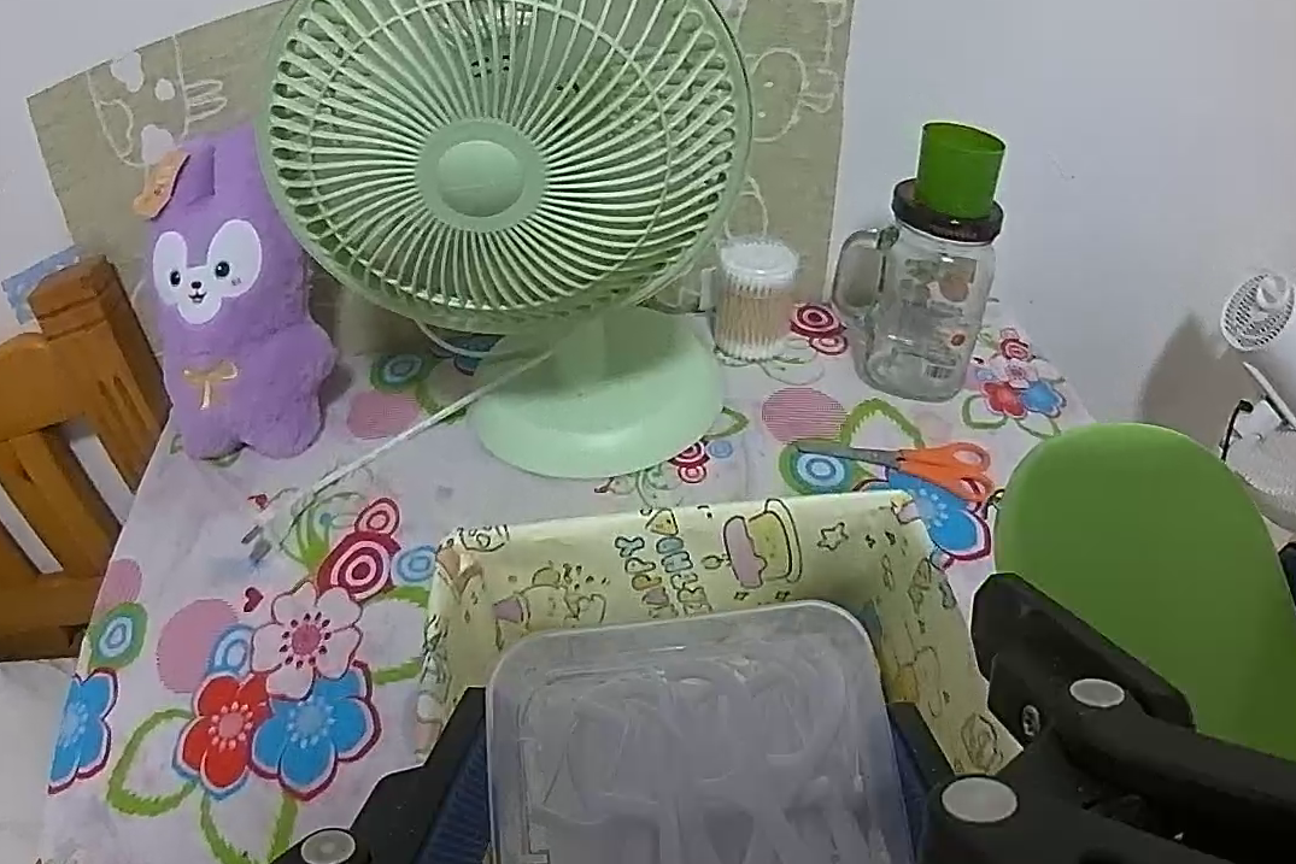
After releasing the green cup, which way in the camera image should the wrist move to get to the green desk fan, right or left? left
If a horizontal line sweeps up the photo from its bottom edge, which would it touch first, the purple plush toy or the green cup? the purple plush toy
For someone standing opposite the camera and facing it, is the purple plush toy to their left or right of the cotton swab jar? right
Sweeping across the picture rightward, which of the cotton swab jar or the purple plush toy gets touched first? the purple plush toy
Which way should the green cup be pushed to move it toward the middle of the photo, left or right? left
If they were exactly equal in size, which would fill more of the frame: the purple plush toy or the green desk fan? the green desk fan
